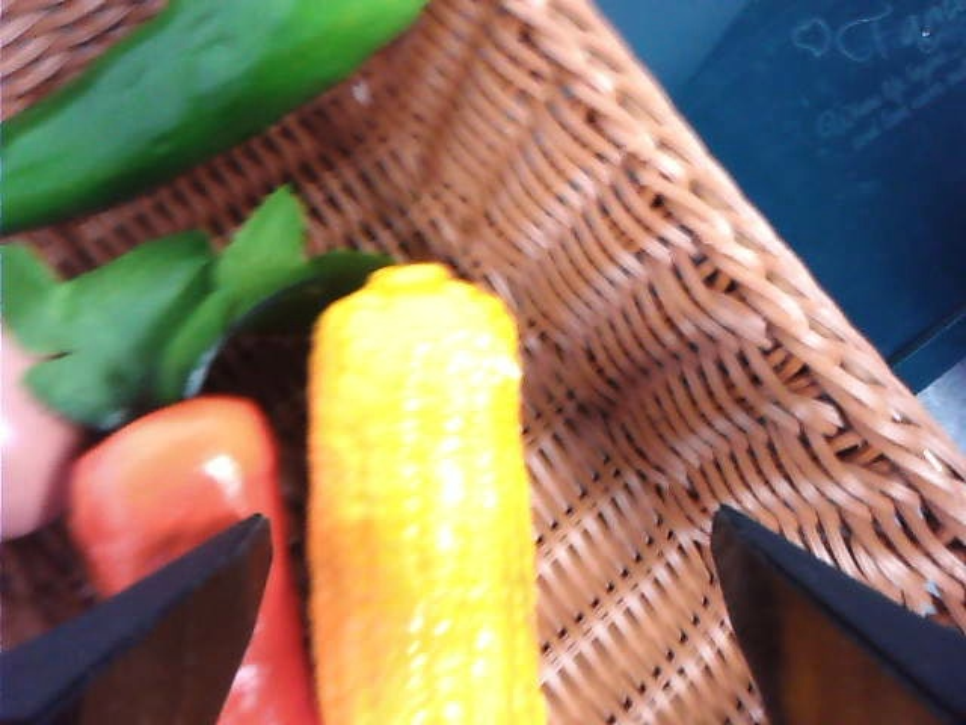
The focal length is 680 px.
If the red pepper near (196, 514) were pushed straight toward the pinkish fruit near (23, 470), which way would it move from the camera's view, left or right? left
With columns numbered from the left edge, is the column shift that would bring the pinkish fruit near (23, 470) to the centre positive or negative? positive
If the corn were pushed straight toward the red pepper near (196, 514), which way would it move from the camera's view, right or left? left
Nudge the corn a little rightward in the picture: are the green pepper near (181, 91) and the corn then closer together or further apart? further apart
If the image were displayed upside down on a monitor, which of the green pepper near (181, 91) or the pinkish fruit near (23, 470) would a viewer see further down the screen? the green pepper
